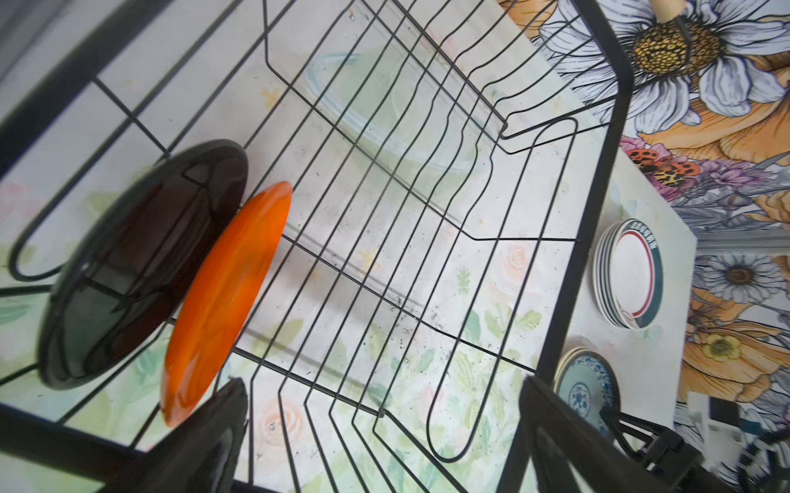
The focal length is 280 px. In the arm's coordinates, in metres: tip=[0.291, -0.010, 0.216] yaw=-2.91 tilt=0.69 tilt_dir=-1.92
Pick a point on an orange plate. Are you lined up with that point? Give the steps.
Orange plate: at (228, 279)
Going straight down, the gripper lands at: (298, 310)
Gap right in the picture ≈ -0.055 m
Gap up in the picture ≈ 0.034 m
Picture right, in the arm's axes = (cos(yaw), sin(yaw)) = (cos(-2.91), sin(-2.91)) = (-0.973, -0.230)
Picture up, in the arm's axes = (-sin(yaw), cos(yaw)) = (0.230, -0.973)
Move = gap right × picture right + gap up × picture up = -0.055 × (-0.973, -0.230) + 0.034 × (0.230, -0.973) = (0.061, -0.020) m
Target = tip + move = (0.291, -0.010) + (0.061, -0.020) = (0.352, -0.030) m
Distance to move = √(0.061² + (-0.020)²) = 0.064 m
Lined up (within 0.02 m)? 0.064 ≥ 0.02, so no
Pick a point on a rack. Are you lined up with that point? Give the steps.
Rack: at (440, 151)
Going straight down, the gripper lands at: (298, 310)
Gap right in the picture ≈ 0.169 m
Gap up in the picture ≈ 0.177 m
Picture right, in the arm's axes = (cos(yaw), sin(yaw)) = (cos(-2.91), sin(-2.91)) = (-0.973, -0.230)
Picture up, in the arm's axes = (-sin(yaw), cos(yaw)) = (0.230, -0.973)
Move = gap right × picture right + gap up × picture up = 0.169 × (-0.973, -0.230) + 0.177 × (0.230, -0.973) = (-0.124, -0.211) m
Target = tip + move = (0.291, -0.010) + (-0.124, -0.211) = (0.167, -0.221) m
Distance to move = √((-0.124)² + (-0.211)²) = 0.245 m
Lined up (within 0.02 m)? 0.245 ≥ 0.02, so no
